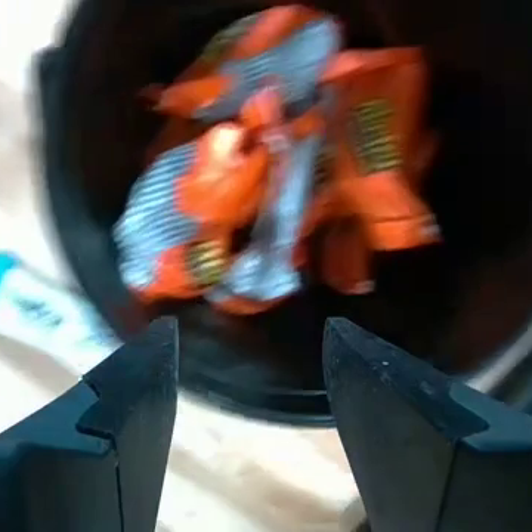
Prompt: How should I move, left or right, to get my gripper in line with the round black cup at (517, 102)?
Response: right

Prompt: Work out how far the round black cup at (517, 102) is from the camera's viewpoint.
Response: 14.4 centimeters

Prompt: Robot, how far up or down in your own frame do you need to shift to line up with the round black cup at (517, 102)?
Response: 5.0 centimeters up

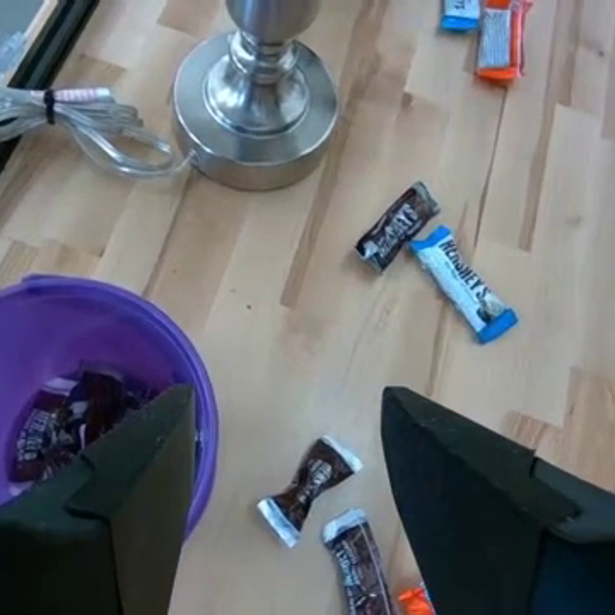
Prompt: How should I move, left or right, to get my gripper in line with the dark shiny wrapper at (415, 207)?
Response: right

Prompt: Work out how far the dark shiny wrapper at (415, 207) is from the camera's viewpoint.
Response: 41.9 centimeters

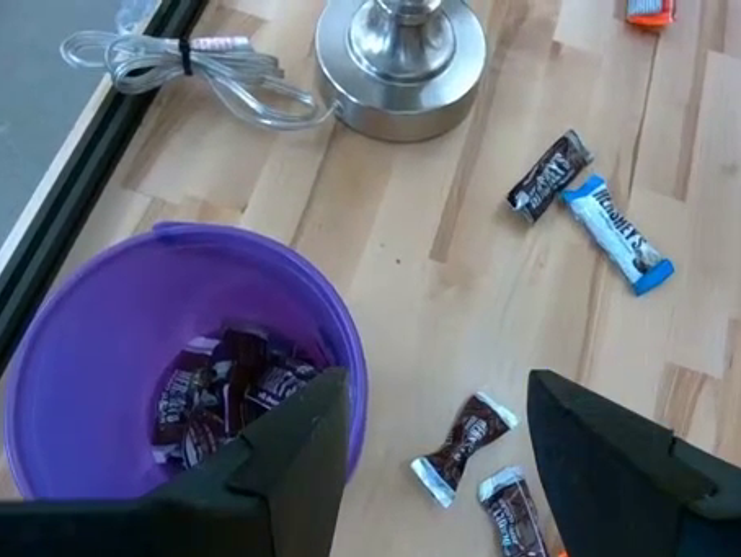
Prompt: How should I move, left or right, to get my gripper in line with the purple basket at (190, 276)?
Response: left

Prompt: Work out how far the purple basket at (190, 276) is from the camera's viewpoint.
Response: 27.3 centimeters

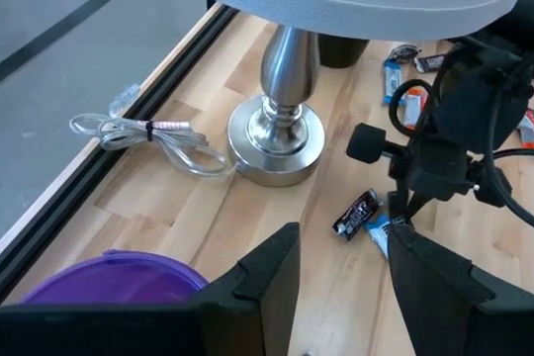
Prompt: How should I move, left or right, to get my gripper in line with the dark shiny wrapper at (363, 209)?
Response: right

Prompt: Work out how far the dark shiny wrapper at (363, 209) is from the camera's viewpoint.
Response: 40.7 centimeters

